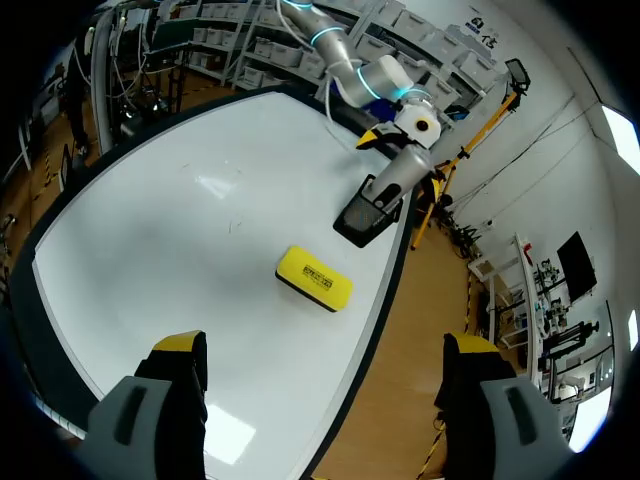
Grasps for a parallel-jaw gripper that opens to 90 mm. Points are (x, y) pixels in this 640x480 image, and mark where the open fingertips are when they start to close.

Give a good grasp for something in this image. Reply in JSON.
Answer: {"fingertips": [[298, 304], [328, 263]]}

